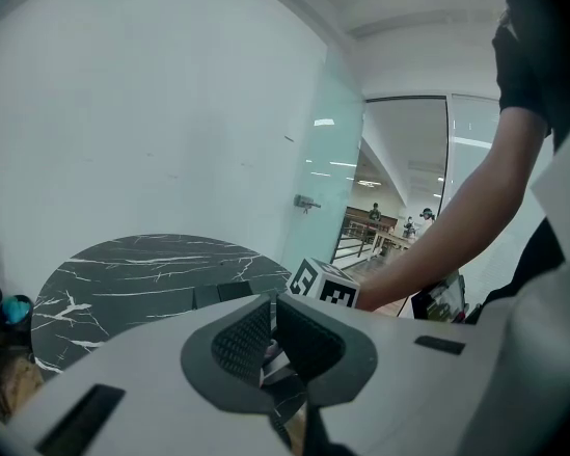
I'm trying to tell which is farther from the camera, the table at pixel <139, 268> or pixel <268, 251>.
pixel <268, 251>
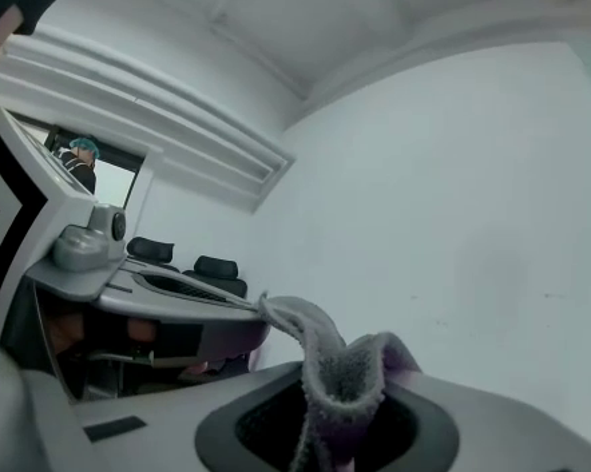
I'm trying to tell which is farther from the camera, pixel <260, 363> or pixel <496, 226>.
pixel <260, 363>
